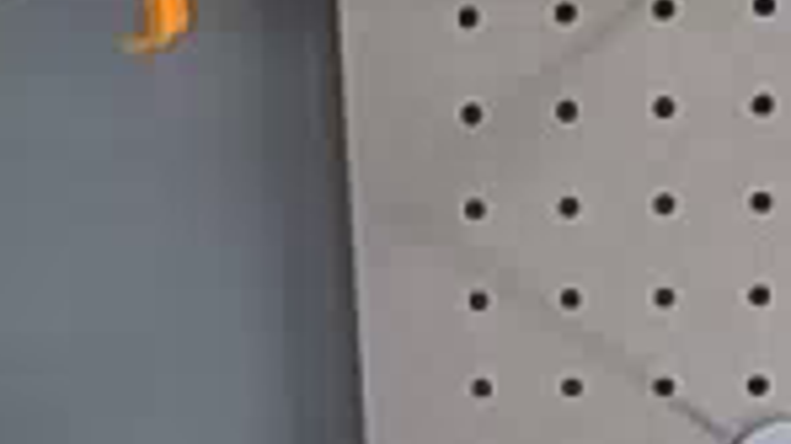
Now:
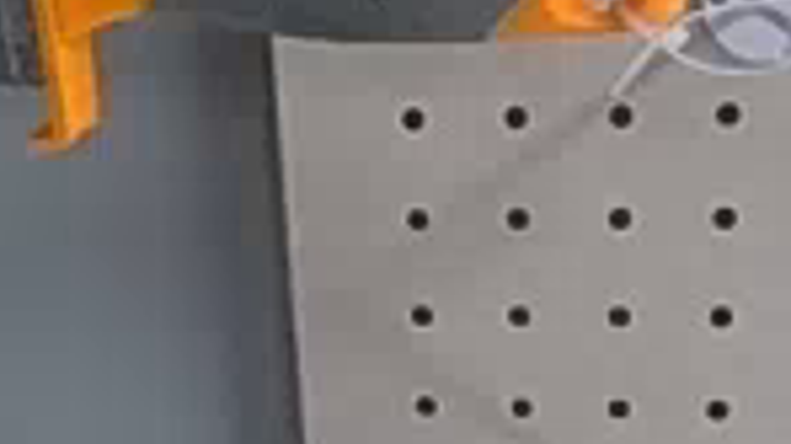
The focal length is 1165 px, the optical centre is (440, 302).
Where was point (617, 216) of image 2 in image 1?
[661, 105]
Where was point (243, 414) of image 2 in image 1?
[294, 330]
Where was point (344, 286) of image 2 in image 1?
[400, 182]
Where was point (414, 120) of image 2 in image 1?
[469, 18]
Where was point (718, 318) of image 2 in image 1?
[759, 203]
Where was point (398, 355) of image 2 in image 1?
[451, 249]
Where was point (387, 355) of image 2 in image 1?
[441, 249]
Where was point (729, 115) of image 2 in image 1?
[765, 4]
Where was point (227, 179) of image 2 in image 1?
[283, 94]
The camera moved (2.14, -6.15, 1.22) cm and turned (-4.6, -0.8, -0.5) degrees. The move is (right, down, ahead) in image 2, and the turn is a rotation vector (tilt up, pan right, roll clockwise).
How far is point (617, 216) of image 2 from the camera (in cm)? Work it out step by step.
Match in image 1: (661, 105)
Lens distortion: small
Without the rotation = (661, 105) rotated by (4.6, 0.8, 0.5) degrees = (684, 9)
Disparity in y = 9 - 216 = -207 px
Pixels from centre = 9 - 302 = -293 px
Depth = (focal length * move down - pixels from centre * move ahead) / disparity = (1165 * (-6.15) - (-293) * 1.22) / (-207) = (-7164.75 - (-357.46)) / (-207) = -6807.29 / (-207) = 32.9 cm
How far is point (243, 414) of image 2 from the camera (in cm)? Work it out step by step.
Match in image 1: (294, 330)
Lens distortion: small
Without the rotation = (294, 330) rotated by (4.6, 0.8, 0.5) degrees = (310, 235)
Disparity in y = 235 - 414 = -179 px
Pixels from centre = 235 - 302 = -67 px
Depth = (focal length * move down - pixels from centre * move ahead) / disparity = (1165 * (-6.15) - (-67) * 1.22) / (-179) = (-7164.75 - (-81.74)) / (-179) = -7083.01 / (-179) = 39.6 cm
